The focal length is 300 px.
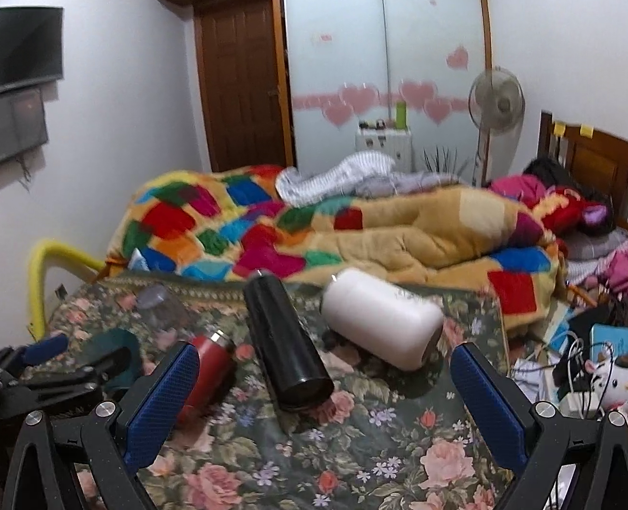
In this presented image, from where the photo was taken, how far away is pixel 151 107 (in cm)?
178.3

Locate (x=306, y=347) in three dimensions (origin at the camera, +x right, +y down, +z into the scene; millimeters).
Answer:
(-8, 94, 294)

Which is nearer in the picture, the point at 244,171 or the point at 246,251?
the point at 246,251

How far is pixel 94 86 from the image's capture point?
3.769 feet

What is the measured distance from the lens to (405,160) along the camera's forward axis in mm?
1691

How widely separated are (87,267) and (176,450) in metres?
1.461

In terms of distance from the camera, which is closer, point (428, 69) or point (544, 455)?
point (544, 455)

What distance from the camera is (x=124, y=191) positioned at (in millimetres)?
1579

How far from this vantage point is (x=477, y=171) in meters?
1.774

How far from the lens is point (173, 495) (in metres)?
0.198

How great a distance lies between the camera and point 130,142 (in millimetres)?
1606

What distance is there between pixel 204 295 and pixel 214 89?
248.9 centimetres

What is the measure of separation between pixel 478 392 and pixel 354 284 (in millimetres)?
250

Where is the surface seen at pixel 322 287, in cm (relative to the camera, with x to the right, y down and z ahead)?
(1.6, 6.1, 55.9)

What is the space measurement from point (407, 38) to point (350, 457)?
7.242 ft

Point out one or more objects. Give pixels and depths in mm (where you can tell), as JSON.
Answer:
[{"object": "white cup", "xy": [383, 317], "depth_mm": 296}, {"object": "patchwork quilt", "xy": [313, 233], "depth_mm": 776}, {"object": "black tumbler", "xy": [286, 337], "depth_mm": 303}, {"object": "clear glass", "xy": [160, 305]}, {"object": "yellow rail", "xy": [37, 276]}, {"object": "red cup", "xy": [209, 371], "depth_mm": 289}]

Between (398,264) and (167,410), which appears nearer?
(167,410)

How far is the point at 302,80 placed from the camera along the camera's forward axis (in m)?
1.806
